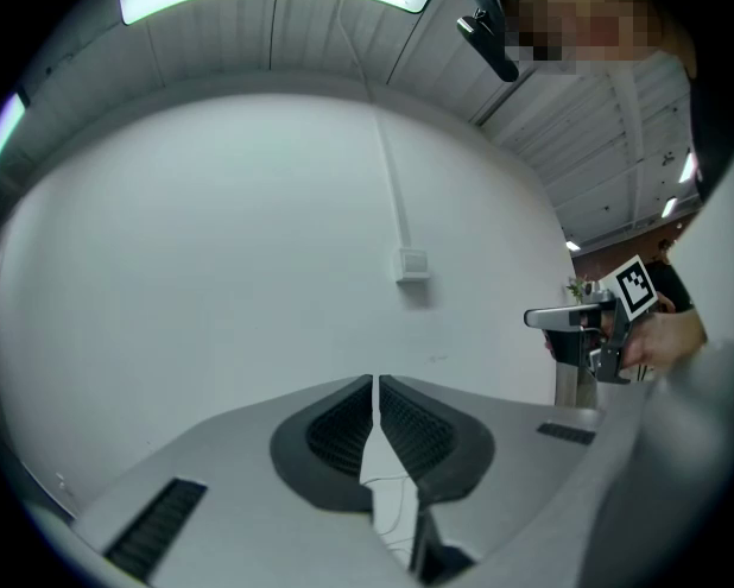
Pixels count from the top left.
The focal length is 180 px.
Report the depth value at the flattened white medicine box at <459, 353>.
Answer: not in frame
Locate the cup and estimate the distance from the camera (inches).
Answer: not found
